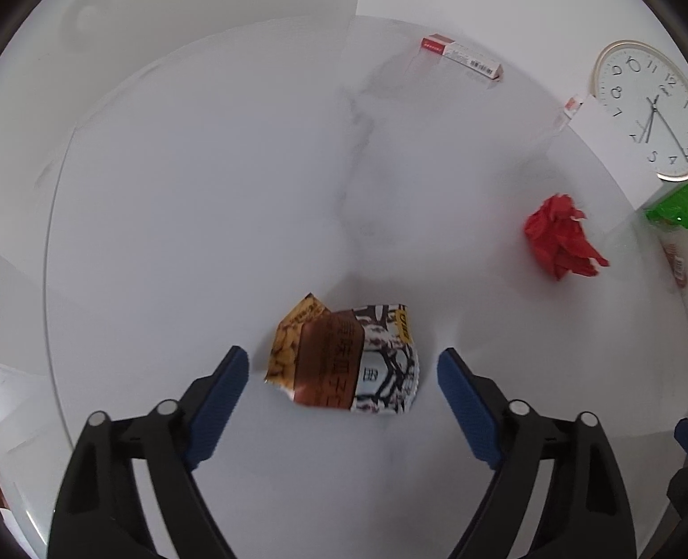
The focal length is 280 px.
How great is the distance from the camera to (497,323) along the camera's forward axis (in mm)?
142

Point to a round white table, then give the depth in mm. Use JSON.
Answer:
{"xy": [177, 180], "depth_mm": 159}

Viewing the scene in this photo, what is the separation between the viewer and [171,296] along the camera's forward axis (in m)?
0.128

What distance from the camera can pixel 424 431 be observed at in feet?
0.380

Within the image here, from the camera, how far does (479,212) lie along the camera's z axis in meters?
0.174

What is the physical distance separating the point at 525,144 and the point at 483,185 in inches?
5.05

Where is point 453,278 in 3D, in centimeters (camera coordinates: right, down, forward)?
(6.3, -0.1, 15.0)

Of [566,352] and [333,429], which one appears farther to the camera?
[566,352]

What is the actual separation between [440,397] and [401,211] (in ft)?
0.363

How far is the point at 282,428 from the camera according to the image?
0.363 ft

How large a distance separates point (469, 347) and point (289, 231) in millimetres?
119

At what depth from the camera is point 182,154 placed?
0.170 metres

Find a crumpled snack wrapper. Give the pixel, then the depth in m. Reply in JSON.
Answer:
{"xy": [347, 357], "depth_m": 0.105}

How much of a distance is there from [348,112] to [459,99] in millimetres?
150

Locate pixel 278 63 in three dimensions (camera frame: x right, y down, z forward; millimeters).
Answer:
(-76, -252, 239)

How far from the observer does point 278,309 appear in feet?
0.435

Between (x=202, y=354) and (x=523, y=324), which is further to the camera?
(x=523, y=324)

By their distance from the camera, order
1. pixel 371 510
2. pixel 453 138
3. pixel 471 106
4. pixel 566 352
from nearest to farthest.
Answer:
1. pixel 371 510
2. pixel 566 352
3. pixel 453 138
4. pixel 471 106

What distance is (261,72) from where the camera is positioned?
22.8cm
